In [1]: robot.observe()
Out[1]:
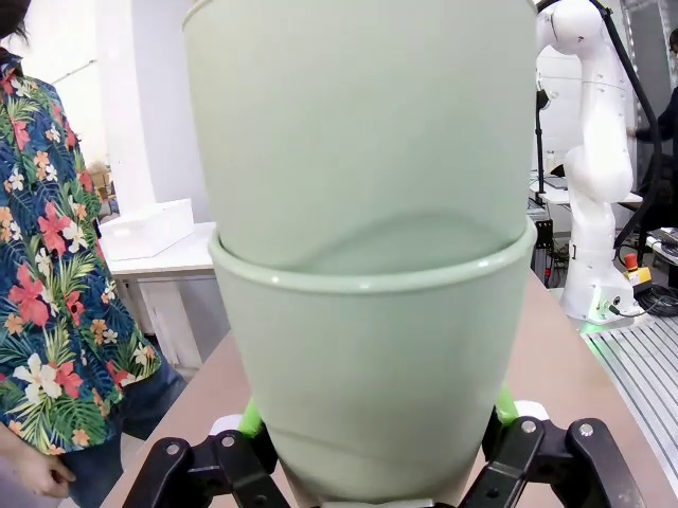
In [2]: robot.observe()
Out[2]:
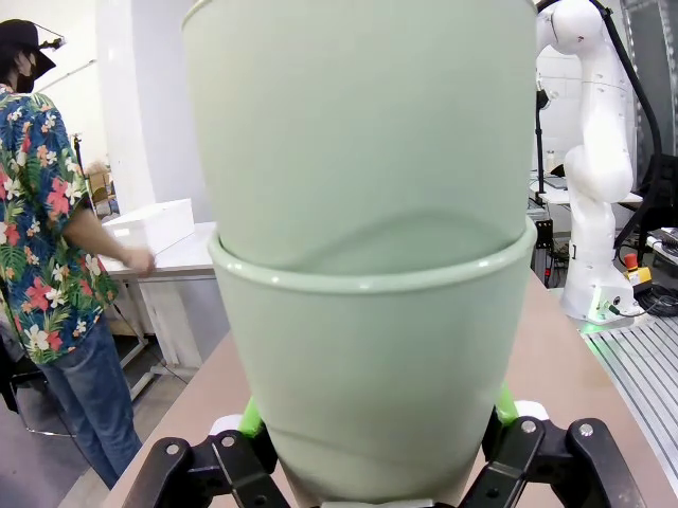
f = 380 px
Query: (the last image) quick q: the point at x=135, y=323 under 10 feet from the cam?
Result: Yep.
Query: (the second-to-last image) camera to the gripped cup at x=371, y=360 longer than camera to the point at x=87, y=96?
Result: Nope.
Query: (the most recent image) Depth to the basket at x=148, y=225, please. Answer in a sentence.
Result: The distance between the lens and the basket at x=148, y=225 is 4.1 feet.
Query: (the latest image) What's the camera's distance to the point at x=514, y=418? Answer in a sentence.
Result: The point at x=514, y=418 sits 0.3 feet from the camera.
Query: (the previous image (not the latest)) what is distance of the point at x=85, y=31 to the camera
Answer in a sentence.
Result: The picture puts the point at x=85, y=31 at a depth of 6.5 feet.
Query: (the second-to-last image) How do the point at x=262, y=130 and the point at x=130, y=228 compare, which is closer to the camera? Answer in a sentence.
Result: Comparing the point at x=262, y=130 with the point at x=130, y=228, the nearer to the camera is the point at x=262, y=130.
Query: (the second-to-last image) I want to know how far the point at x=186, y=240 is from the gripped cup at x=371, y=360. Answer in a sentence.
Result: The real-world distance between the point at x=186, y=240 and the gripped cup at x=371, y=360 is approximately 5.0 feet.
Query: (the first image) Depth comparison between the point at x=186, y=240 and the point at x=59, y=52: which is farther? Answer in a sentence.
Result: Depth comparison of the point at x=186, y=240 and the point at x=59, y=52: the farther is the point at x=59, y=52.
